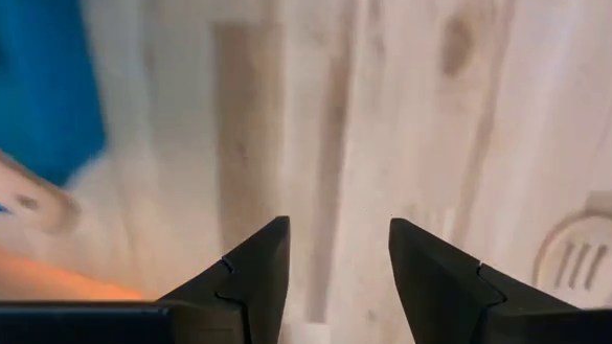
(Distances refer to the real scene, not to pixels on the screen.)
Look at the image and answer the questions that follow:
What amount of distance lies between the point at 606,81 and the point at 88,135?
346 mm

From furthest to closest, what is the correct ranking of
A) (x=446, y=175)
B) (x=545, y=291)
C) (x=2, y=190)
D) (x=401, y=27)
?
(x=545, y=291) > (x=446, y=175) > (x=401, y=27) > (x=2, y=190)

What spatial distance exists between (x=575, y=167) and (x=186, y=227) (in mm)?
310

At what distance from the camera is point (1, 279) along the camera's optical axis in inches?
11.36

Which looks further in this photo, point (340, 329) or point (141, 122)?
point (340, 329)

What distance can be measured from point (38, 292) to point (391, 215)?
1.025ft

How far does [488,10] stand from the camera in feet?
0.715

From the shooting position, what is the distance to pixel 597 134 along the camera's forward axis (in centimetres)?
24.6

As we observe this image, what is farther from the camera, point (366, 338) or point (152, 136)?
point (366, 338)

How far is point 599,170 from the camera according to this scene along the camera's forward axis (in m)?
0.257

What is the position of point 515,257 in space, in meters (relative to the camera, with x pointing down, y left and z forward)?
(0.074, -0.180, 0.285)

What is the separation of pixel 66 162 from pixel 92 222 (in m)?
0.098

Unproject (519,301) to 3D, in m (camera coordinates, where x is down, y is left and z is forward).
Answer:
(0.022, -0.037, 0.057)

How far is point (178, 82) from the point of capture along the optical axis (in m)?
0.234

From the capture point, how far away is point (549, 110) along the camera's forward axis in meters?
0.240

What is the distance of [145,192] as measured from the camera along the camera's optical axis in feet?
0.865

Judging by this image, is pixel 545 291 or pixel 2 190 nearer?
pixel 2 190

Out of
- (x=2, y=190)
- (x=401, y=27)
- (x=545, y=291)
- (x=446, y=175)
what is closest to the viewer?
(x=2, y=190)

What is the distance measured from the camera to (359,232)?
27.7 cm

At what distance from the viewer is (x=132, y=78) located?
0.233 meters

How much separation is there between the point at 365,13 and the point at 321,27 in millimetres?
30

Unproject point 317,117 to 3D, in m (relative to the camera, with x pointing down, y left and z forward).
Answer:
(-0.039, -0.008, 0.244)

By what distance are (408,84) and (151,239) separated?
23.5 cm
